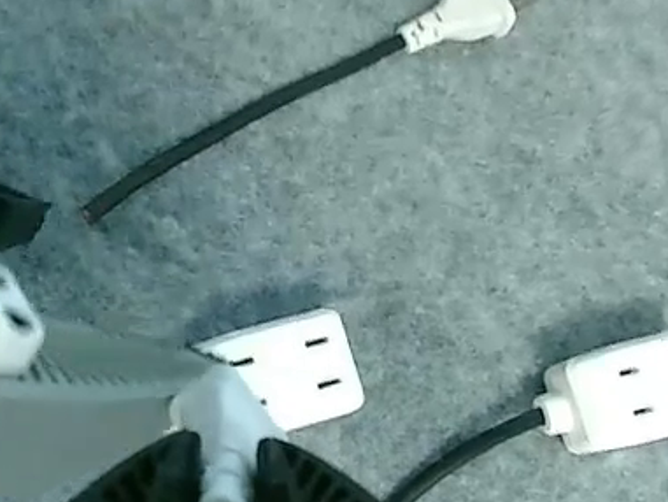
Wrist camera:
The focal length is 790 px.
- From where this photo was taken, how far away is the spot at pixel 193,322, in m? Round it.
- 0.23 m
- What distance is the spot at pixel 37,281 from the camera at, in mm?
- 227 mm
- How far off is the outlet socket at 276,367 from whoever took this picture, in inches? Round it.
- 9 in
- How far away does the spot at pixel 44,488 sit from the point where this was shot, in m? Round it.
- 0.13 m
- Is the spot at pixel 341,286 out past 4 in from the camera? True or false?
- true
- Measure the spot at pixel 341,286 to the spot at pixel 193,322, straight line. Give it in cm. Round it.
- 5 cm
